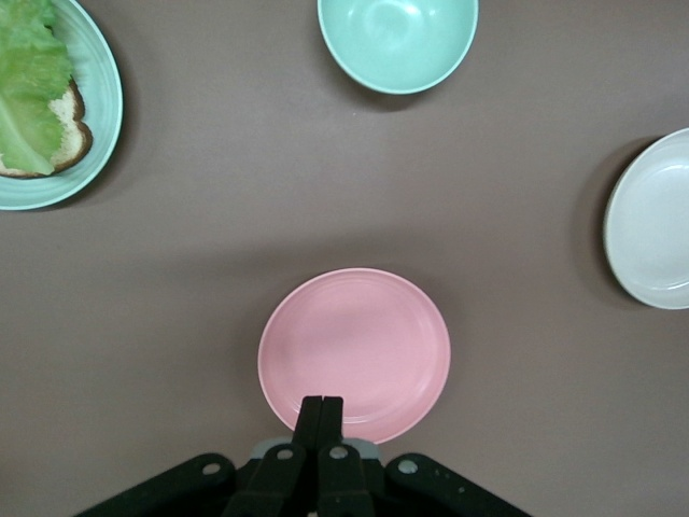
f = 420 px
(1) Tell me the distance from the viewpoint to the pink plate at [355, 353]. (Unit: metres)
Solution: 0.447
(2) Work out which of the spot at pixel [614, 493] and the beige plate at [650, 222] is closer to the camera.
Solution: beige plate at [650, 222]
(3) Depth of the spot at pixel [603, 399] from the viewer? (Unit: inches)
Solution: 19.8
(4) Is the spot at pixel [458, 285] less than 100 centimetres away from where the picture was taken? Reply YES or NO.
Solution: YES
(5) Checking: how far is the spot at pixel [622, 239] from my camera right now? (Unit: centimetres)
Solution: 45.4
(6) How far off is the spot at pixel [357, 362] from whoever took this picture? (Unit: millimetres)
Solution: 449
